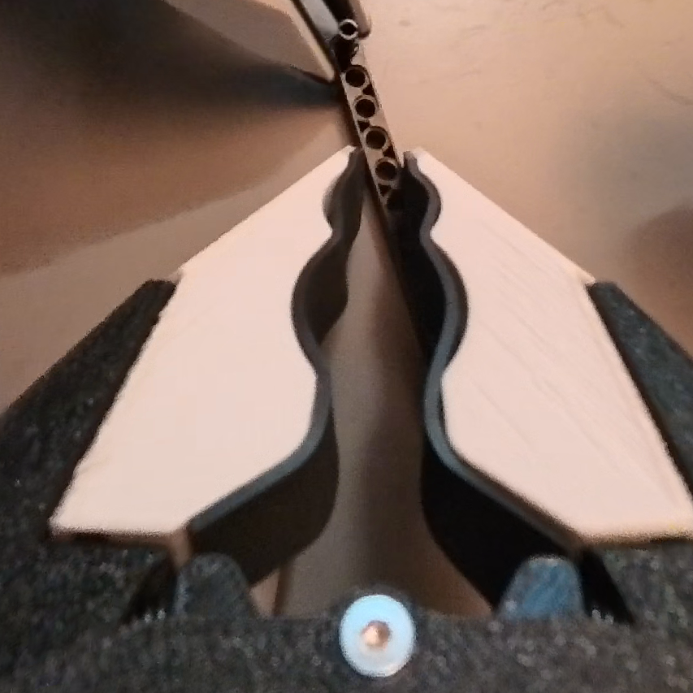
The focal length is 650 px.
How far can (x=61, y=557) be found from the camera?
68mm

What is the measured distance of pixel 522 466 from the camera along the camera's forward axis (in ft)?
0.237

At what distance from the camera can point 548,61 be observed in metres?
0.154

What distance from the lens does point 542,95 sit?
0.506ft

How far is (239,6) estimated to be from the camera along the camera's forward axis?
0.123 m

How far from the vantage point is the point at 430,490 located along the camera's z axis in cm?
8.3

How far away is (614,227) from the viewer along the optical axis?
0.504ft

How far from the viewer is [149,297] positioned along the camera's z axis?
0.095 m

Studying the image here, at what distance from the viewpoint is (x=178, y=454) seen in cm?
7.6
